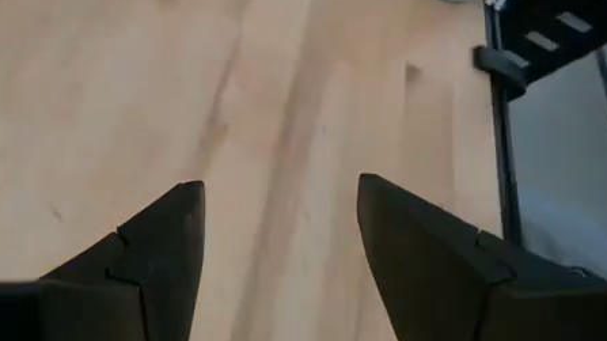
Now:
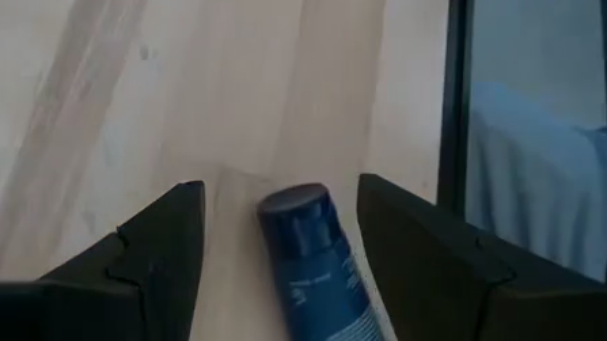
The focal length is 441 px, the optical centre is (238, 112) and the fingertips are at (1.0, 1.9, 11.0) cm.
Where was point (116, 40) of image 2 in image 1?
[309, 121]
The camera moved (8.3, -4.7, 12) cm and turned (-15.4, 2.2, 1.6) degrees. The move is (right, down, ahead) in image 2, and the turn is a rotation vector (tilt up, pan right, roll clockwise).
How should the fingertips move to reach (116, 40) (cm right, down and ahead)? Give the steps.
Match in image 1: (309, 121)
Lens distortion: small
Without the rotation = (309, 121) rotated by (15.4, -2.2, -1.6) degrees = (292, -1)
Parallax in x = 292 - 116 = 176 px
Pixels from centre = 292 - 238 = 54 px
Depth = (focal length * move right - pixels from centre * move ahead) / parallax = (441 * 8.3 - 54 * 12) / 176 = (3660.3 - 648) / 176 = 3012.3 / 176 = 17.1 cm
Right of the camera = (x - centre x) * depth / focal length = (116 - 238) * 17.1 / 441 = -4.7 cm
Down from the camera = (y - centre y) * depth / focal length = (40 - 112) * 17.1 / 441 = -2.8 cm
From the fingertips = (right, down, depth) - fingertips = (-4.7, -2.8, 17.1) - (1.0, 1.9, 11.0) = (-5.7, -4.7, 6.1) cm
Would closing now pinch that exact spot? no
